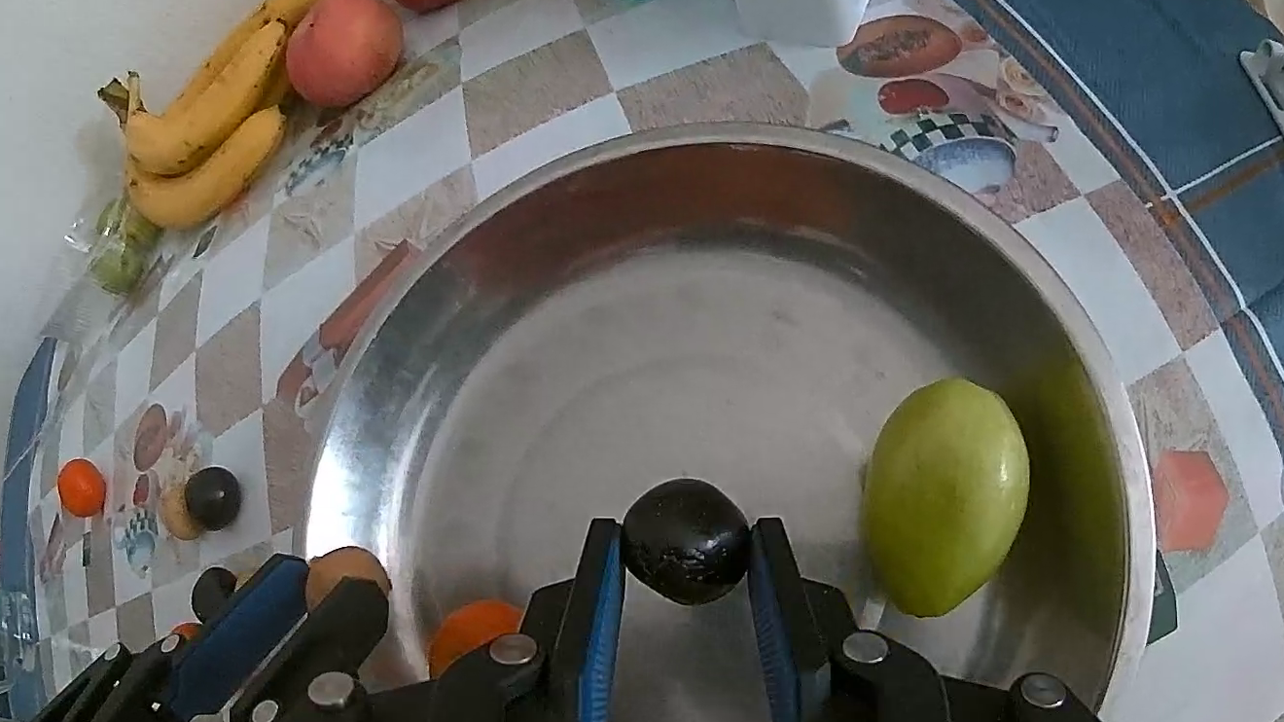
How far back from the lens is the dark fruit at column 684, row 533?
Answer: 114 mm
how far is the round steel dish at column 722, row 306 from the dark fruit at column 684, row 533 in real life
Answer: 86 mm
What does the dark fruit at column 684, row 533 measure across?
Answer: 26 mm
